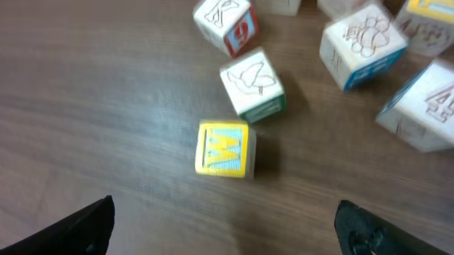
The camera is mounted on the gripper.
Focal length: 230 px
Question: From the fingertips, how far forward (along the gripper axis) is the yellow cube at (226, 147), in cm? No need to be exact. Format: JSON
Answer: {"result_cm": 4}

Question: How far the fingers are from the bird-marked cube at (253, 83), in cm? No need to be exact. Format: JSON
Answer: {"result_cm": 7}

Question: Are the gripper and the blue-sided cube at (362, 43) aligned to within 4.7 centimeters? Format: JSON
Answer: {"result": false}

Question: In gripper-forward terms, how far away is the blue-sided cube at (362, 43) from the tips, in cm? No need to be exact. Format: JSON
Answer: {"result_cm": 6}

